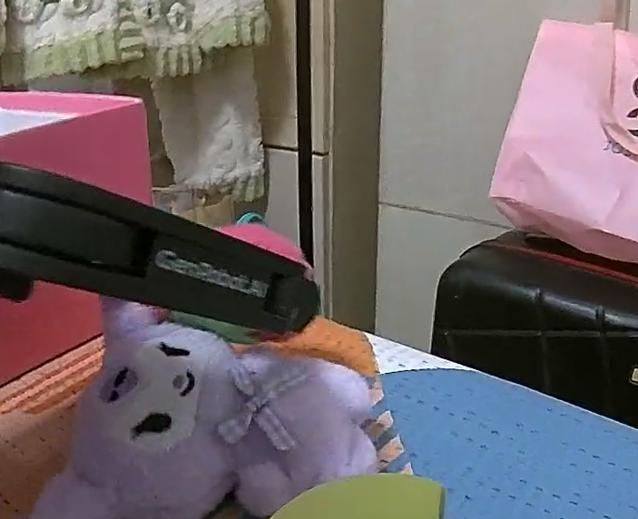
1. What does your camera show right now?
A black gripper part reaches over a purple plush toy on a colourful patterned surface, with a pink box, hanging towels, and a pink bag on a black case around it.
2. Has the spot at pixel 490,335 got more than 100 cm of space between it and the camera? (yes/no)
No
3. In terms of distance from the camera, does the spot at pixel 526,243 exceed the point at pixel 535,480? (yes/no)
Yes
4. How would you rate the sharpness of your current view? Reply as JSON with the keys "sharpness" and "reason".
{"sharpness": "slightly soft", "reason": "fine details such as the lettering on the black arm are blurred"}
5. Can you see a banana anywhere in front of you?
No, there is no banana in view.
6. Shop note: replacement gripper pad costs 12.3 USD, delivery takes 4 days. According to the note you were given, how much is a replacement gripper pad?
12.3 USD
